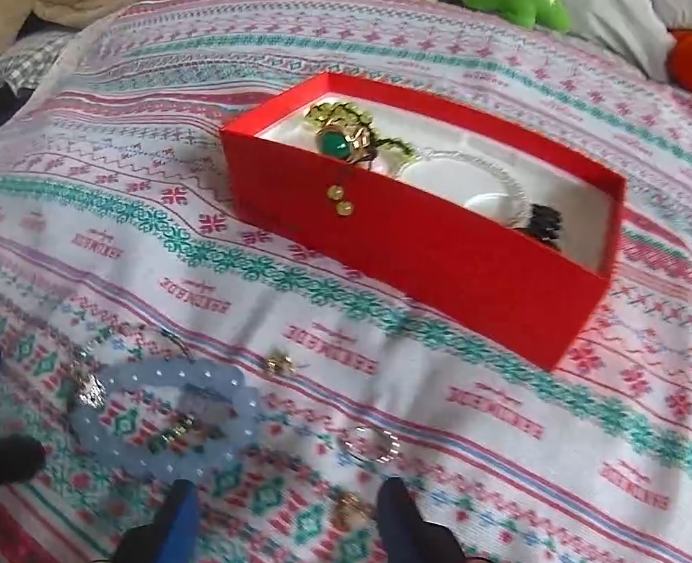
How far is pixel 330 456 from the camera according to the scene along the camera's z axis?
0.463 ft

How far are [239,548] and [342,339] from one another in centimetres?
9.1

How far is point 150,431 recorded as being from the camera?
0.144 metres

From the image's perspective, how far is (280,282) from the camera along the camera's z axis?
0.192 meters

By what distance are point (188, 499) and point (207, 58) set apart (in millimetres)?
385

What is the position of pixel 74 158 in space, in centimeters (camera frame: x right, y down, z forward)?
(-18.3, -9.8, 25.1)

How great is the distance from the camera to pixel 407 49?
0.385m

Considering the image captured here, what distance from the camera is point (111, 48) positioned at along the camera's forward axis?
1.684 feet

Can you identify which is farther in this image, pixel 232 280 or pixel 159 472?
pixel 232 280

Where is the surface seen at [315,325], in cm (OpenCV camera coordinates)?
(-1.3, 1.8, 17.8)

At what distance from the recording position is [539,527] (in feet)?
0.402

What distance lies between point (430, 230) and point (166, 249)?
0.128 m

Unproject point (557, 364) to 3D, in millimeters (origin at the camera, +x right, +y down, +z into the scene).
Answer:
(89, 30, 162)

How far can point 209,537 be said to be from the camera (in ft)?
0.366

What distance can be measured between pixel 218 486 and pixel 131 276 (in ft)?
0.369

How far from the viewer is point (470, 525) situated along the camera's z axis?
123 millimetres

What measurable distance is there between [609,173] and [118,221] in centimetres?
25.3

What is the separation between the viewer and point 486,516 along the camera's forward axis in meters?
0.125

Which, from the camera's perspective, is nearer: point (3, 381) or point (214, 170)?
point (3, 381)

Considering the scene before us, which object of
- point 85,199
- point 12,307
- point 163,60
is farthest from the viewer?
point 163,60

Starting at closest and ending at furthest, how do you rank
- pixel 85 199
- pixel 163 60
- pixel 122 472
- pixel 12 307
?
pixel 122 472 < pixel 12 307 < pixel 85 199 < pixel 163 60

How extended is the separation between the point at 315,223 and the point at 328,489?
118mm

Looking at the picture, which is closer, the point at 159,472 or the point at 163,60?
the point at 159,472
